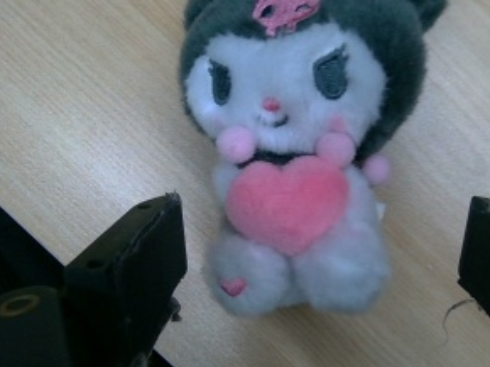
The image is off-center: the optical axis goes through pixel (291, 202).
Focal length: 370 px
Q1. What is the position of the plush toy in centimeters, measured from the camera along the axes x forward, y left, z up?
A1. (9.5, -0.3, 3.5)

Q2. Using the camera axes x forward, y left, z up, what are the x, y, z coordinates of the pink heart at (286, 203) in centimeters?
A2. (9.3, 0.1, 0.0)

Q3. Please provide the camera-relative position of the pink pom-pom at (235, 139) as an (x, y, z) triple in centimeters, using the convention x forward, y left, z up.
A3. (10.1, 1.5, 1.7)

